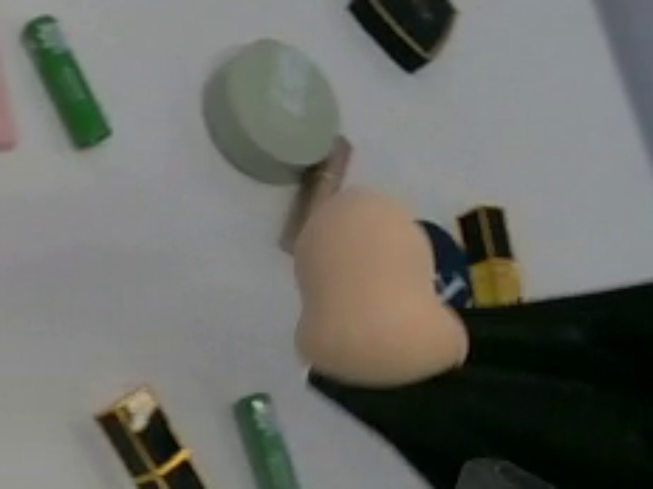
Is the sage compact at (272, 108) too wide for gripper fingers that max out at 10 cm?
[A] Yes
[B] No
B
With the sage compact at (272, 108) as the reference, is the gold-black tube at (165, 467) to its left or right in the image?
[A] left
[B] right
A
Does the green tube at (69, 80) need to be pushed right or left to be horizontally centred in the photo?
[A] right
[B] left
A
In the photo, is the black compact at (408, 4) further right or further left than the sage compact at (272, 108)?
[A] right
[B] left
A
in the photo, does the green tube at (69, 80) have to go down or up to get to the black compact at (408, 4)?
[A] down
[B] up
B
